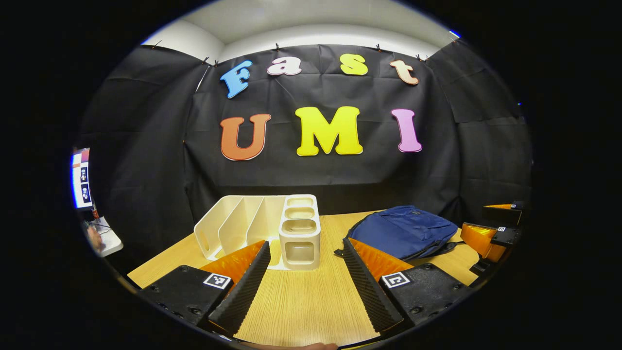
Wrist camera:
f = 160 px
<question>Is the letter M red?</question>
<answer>No, it's yellow.</answer>
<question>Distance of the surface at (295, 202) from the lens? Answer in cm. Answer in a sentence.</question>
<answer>The distance from the camera to the surface at (295, 202) is 49.9cm.</answer>
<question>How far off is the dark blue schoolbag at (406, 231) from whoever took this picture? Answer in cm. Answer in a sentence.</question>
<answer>Relative to the camera, the dark blue schoolbag at (406, 231) sits at a depth of 41.4cm.</answer>
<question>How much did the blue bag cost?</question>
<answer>I can't tell the bag's price from the photo.</answer>
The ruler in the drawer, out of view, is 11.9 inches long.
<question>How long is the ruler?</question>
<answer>The ruler is 11.9 inches long.</answer>
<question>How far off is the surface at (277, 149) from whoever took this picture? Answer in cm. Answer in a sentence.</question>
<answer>The surface at (277, 149) sits 76.5cm from the camera.</answer>
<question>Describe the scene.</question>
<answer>A wooden table holds a cream-coloured organizer with dividers and a dark blue bag, with black and orange gripper fingers in front. Behind it, colourful letters spelling "Fast UMI" hang on a black cloth.</answer>
